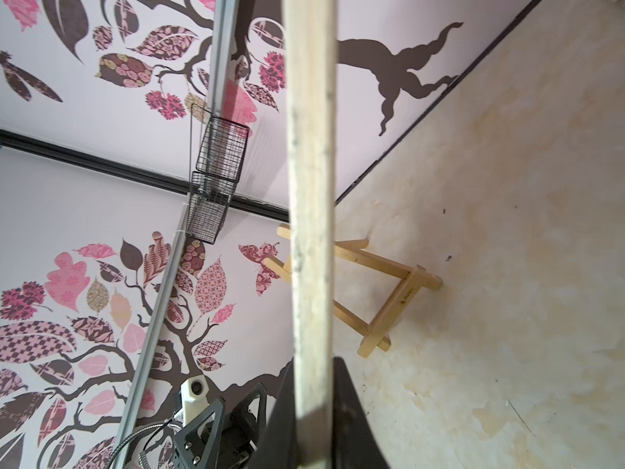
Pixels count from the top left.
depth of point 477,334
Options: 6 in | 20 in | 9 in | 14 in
14 in
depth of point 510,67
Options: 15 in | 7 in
15 in
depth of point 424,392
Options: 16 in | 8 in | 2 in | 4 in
16 in
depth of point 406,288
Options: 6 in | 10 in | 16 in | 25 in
16 in
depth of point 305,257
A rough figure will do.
2 in
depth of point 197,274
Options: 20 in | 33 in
33 in
